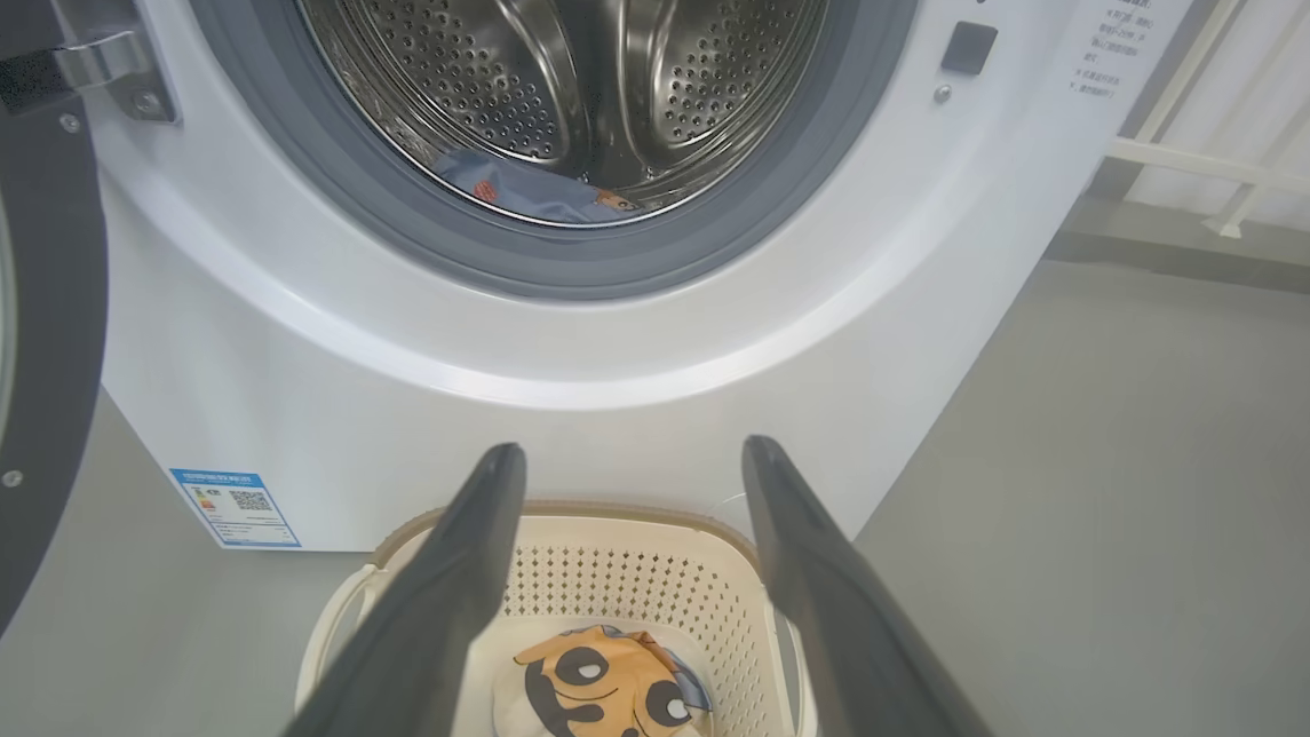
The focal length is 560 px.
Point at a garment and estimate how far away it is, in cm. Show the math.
Position in the image: (601, 703)
Opposite edges: (493, 702), (708, 702)
Size in the image = 708 - 493 = 215 px
Actual size: about 16.4 cm
Depth = focal length * actual size / size in the image = 560 * 16.4 / 215 = 42.7 cm
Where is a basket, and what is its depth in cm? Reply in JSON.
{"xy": [636, 569], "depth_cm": 46.7}
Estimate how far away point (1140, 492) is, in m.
0.722
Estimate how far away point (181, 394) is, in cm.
36.2
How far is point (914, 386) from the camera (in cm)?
40.4
